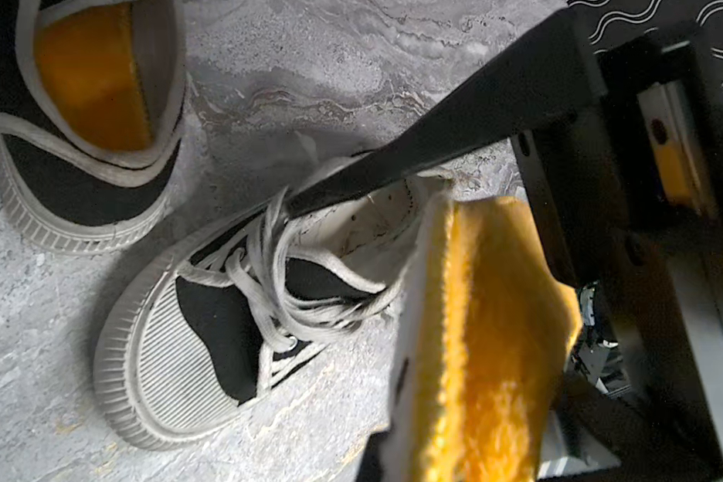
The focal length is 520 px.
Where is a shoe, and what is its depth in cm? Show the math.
Location: (268, 284)
Endpoints: (220, 221), (317, 354)
Size in the image = √((317 − 220)² + (354 − 221)²) = 165 px
Real size ≈ 9.2 cm
Depth = focal length × real size / size in the image = 520 × 9.2 / 165 = 29.0 cm
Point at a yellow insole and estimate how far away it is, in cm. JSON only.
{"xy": [83, 46], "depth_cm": 27.1}
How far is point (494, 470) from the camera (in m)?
0.116
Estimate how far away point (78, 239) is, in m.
0.251
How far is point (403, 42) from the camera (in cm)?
46.4
